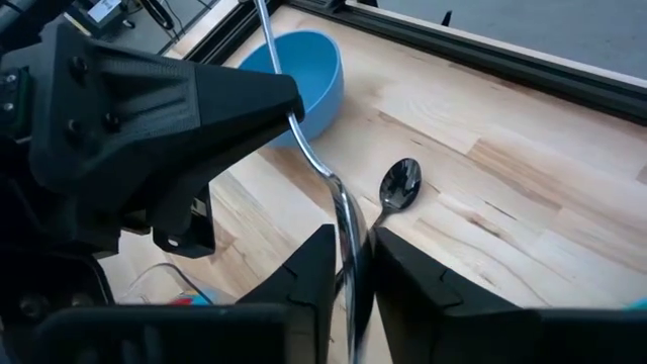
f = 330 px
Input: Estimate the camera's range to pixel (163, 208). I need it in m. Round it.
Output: ~0.14 m
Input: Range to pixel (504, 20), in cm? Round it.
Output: ~149 cm
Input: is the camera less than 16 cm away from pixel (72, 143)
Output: yes
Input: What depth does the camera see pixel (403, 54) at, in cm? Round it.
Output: ~41 cm
